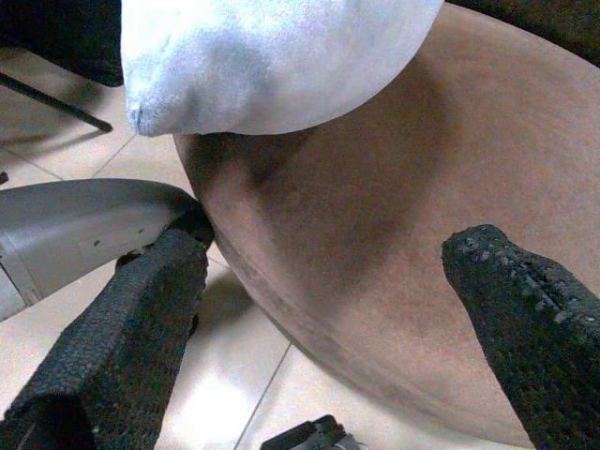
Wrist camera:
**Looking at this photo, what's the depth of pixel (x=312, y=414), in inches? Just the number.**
22.3

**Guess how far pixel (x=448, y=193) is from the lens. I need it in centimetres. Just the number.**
35.6

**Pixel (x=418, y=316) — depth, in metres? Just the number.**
0.324

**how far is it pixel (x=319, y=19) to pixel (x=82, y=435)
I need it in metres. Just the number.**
0.149

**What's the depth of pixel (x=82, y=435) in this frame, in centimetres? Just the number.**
5.7

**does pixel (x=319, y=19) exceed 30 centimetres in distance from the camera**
No.

